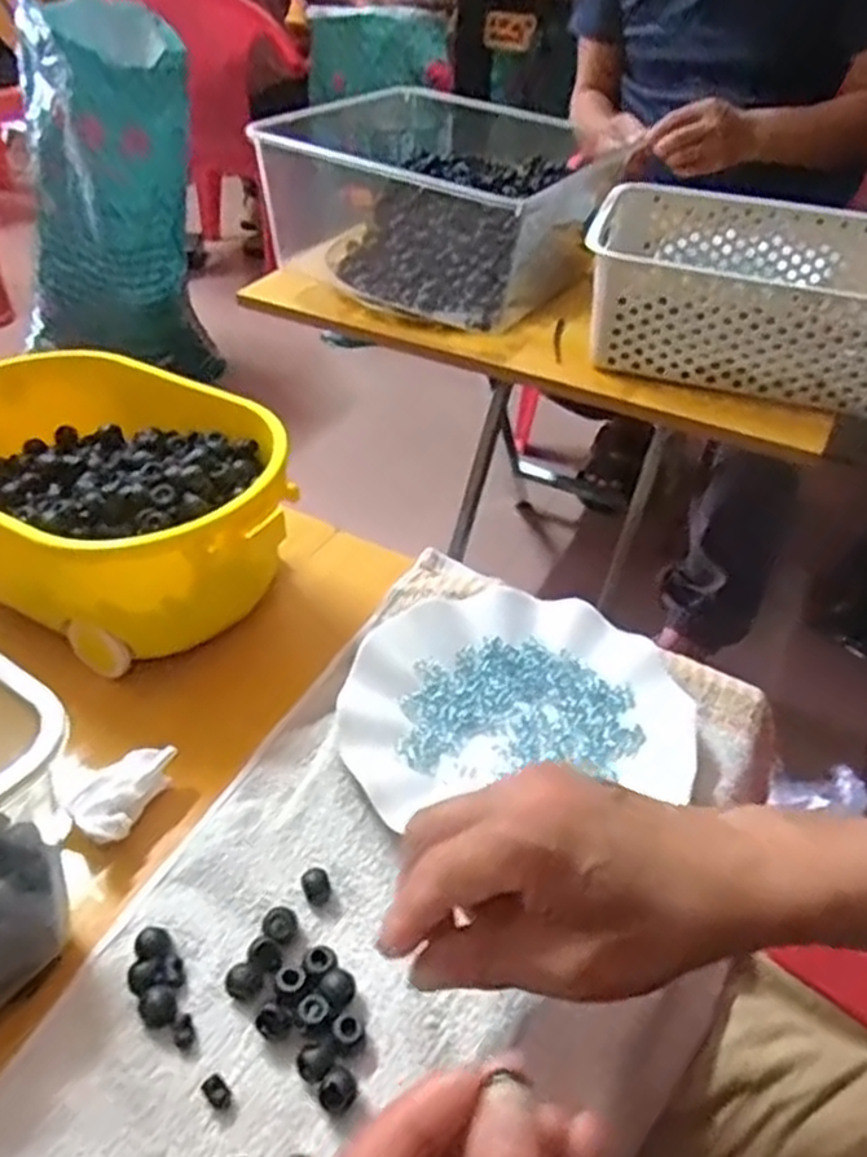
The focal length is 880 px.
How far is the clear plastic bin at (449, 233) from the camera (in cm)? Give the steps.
Opposite edges: (247, 129), (599, 206)
Physical size ≈ 38.8 cm
Size in the image = √((599 − 247)² + (206 − 129)²) = 360 px
Depth = focal length × physical size / size in the image = 880 × 38.8 / 360 = 94.8 cm
